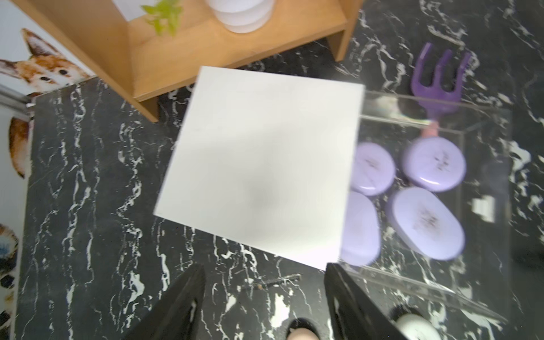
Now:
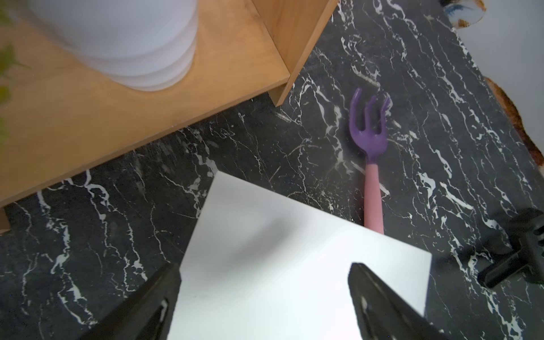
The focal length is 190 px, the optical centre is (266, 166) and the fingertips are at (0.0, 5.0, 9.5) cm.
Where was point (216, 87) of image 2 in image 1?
[285, 30]
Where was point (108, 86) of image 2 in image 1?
[221, 30]
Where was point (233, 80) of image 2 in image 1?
[298, 26]
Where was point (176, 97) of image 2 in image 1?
[257, 37]
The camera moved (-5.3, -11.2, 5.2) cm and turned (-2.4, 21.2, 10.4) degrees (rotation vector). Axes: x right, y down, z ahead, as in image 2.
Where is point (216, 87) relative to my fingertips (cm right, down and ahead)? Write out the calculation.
Same point in image 1: (285, 30)
Lens distortion: small, but non-square pixels can throw off triangulation
Depth by eye ≈ 20.7 cm
Right of the camera ≈ -5.4 cm
Down from the camera ≈ -8.1 cm
Offset = (right, down, depth) − fingertips = (-5.4, -8.1, 20.7) − (0.0, 5.0, 9.5) = (-5.4, -13.1, 11.2) cm
If I closed now, would that point be between the fingertips? no
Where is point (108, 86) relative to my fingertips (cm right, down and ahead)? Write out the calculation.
Same point in image 1: (221, 30)
Lens distortion: small, but non-square pixels can throw off triangulation
Depth by eye ≈ 18.7 cm
Right of the camera ≈ -15.5 cm
Down from the camera ≈ -7.4 cm
Offset = (right, down, depth) − fingertips = (-15.5, -7.4, 18.7) − (0.0, 5.0, 9.5) = (-15.5, -12.4, 9.2) cm
If I closed now, would that point be between the fingertips? no
